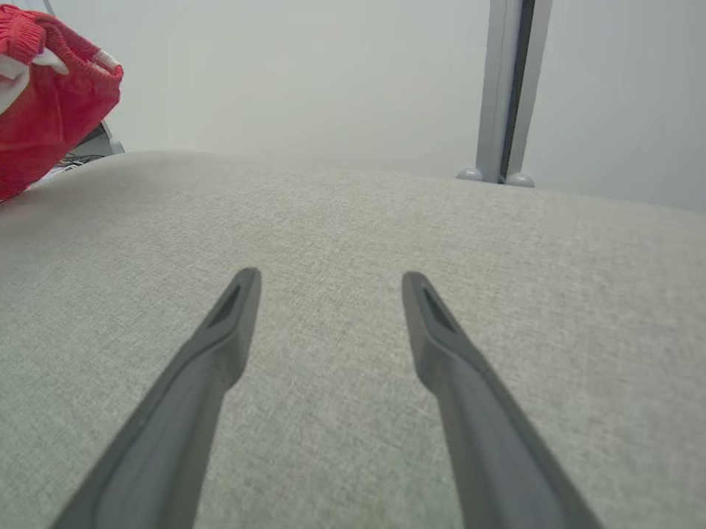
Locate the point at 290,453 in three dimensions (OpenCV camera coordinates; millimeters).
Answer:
(-22, 65, 123)

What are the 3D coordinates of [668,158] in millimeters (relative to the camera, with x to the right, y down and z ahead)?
(373, -126, 432)

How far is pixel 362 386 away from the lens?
141 millimetres

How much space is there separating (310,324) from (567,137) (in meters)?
0.47

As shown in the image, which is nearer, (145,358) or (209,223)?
(145,358)

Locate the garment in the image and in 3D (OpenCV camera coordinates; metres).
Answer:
(4,146), at (-0.326, -0.111, 0.310)

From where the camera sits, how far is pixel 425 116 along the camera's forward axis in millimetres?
540

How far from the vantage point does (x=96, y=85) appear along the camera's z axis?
332 millimetres

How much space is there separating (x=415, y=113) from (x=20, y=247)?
0.50m

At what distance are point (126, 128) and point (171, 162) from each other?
0.68 meters

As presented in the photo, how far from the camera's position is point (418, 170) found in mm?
596

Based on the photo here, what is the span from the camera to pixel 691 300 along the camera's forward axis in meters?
0.16

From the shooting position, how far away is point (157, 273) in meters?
0.21

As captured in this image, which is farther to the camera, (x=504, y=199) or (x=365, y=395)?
(x=504, y=199)

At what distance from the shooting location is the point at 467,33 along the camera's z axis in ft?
1.50

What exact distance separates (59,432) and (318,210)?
190 millimetres

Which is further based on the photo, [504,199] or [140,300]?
[504,199]

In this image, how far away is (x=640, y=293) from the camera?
0.17m
